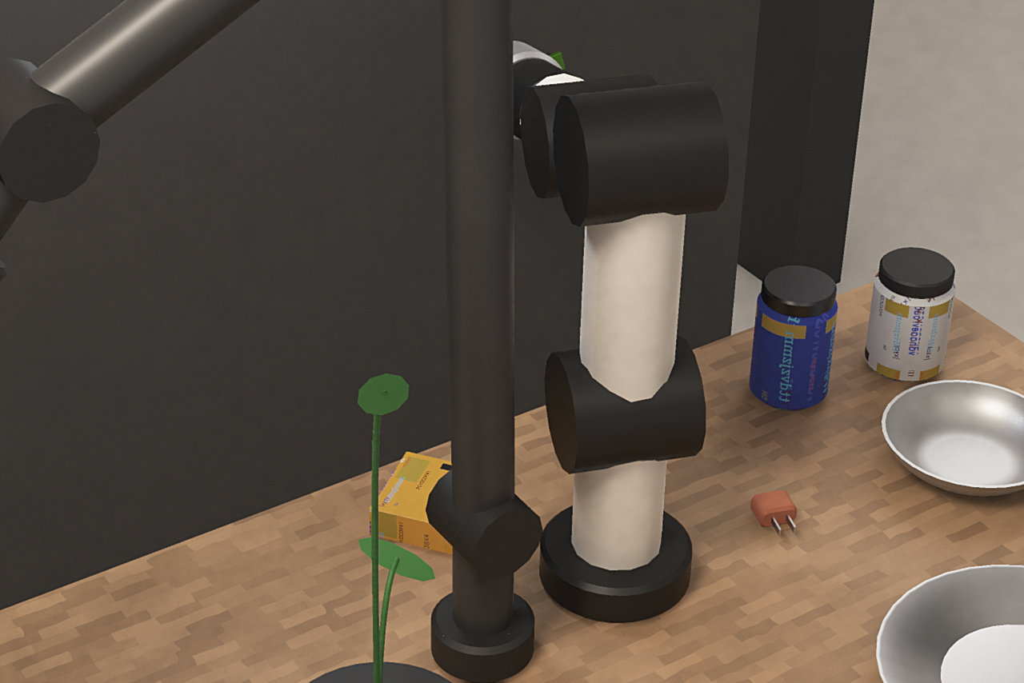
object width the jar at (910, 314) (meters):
0.07
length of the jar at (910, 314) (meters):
0.12
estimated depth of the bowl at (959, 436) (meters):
1.82
